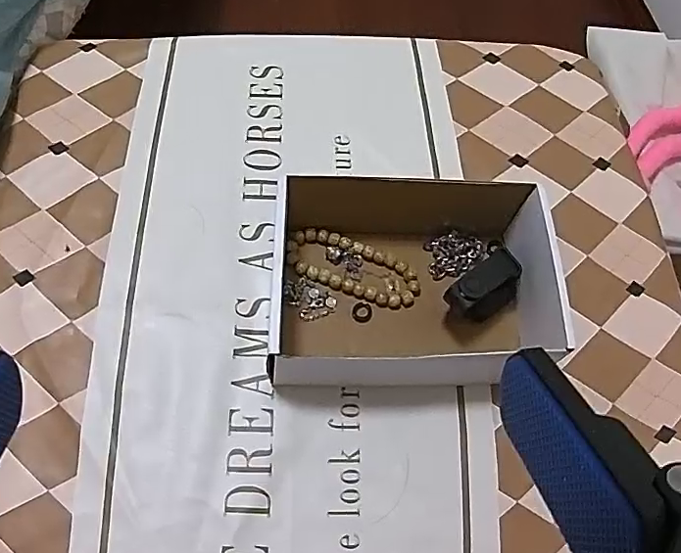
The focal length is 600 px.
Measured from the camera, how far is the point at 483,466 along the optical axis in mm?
380

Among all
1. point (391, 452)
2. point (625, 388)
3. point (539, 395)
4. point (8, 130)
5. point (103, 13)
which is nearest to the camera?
point (539, 395)

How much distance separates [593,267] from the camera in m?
0.45

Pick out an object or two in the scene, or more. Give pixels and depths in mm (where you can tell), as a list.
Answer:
- black case (483, 285): 375 mm
- checkered cloth (26, 480): 339 mm
- small dark ring (361, 314)
- shallow white cardboard box (544, 258): 381 mm

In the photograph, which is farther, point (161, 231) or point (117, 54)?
point (117, 54)

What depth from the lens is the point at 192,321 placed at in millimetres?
402

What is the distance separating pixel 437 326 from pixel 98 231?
0.26 metres

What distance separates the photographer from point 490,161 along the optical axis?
1.598 feet

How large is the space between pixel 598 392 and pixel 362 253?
8.08 inches

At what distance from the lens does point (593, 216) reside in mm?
474

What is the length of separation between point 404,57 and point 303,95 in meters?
0.11

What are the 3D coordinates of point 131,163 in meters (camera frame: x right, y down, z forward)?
(-0.165, -0.087, 0.450)

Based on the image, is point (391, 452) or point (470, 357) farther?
point (391, 452)

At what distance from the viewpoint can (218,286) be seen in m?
0.41

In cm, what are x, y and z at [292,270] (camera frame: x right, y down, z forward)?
(-3.4, -0.4, 42.3)

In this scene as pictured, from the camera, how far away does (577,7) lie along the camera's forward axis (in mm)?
1300

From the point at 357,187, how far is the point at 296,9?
945 mm

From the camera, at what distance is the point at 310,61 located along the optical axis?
51.5cm
